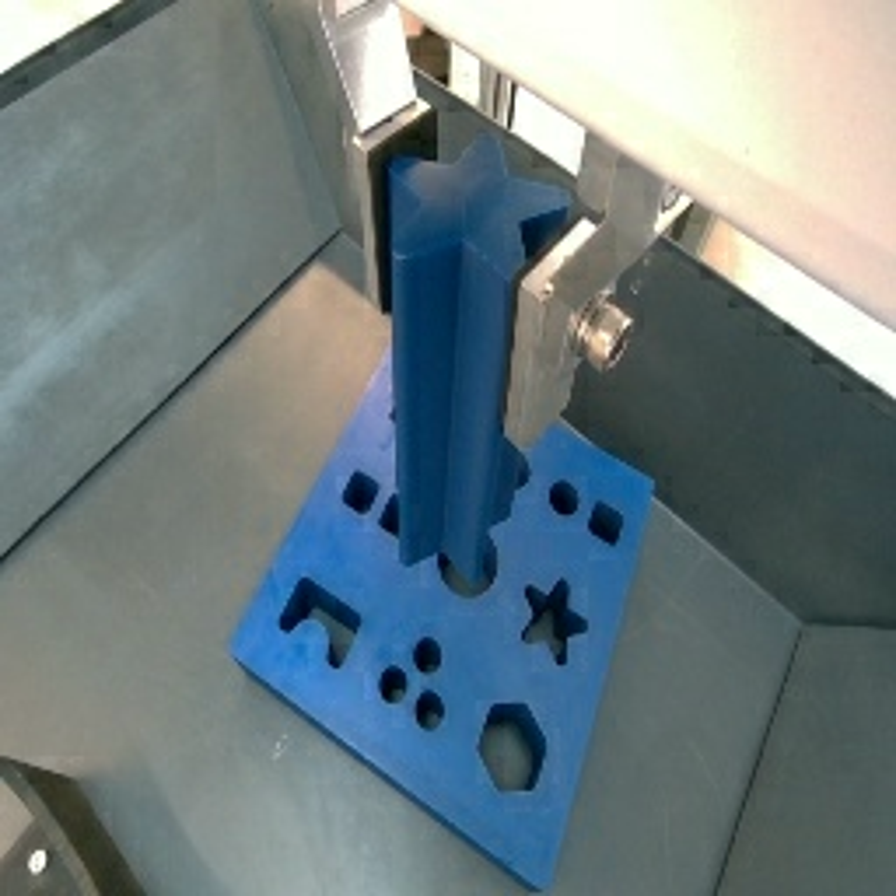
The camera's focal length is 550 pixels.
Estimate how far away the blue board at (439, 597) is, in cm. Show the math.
Physical size: about 22.8 cm
Edge pixels: (299, 521), (603, 687)
Size in pixels = sqrt((603 - 299)^2 + (687 - 521)^2) = 346 px
Distance from the camera = focal length * physical size / size in pixels = 550 * 22.8 / 346 = 36.2 cm
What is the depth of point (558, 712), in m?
0.35
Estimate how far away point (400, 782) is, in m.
0.33
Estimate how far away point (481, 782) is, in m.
0.33
